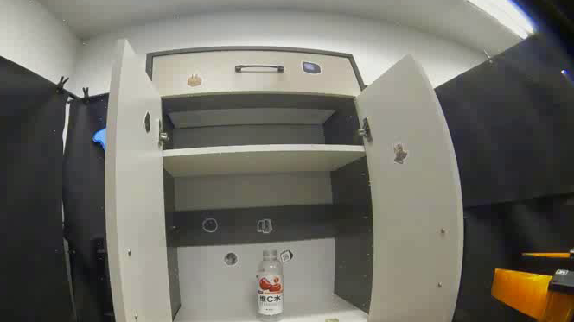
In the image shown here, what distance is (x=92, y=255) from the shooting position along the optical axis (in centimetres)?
86.6

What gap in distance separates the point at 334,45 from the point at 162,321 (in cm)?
211.9

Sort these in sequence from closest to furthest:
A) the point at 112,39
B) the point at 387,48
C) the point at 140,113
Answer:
the point at 140,113 → the point at 112,39 → the point at 387,48

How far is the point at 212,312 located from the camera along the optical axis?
0.598 meters

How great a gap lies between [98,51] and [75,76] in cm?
27.5

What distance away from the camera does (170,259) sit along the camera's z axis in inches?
21.77

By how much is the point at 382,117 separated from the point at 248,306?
65.0 cm

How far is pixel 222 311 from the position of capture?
61.3 centimetres

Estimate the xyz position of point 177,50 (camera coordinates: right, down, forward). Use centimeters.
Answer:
(-23.9, -32.9, 60.7)

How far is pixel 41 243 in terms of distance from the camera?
68.2cm

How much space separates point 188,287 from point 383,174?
61.9 cm

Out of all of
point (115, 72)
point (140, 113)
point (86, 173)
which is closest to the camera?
point (115, 72)

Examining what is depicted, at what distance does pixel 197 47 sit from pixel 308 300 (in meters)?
0.839

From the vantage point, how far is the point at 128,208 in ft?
0.936

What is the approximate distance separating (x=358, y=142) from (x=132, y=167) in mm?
538

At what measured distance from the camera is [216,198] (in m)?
0.766

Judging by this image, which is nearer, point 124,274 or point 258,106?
point 124,274

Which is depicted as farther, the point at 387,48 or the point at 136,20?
the point at 387,48

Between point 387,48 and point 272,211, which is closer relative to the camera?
point 272,211

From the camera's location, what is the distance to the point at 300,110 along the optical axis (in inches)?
29.87

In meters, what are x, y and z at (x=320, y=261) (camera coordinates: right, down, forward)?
(0.115, 0.336, 0.796)

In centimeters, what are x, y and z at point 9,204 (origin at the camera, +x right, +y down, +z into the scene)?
(-90.1, 10.2, 55.9)

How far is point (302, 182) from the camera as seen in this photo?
85.3 centimetres
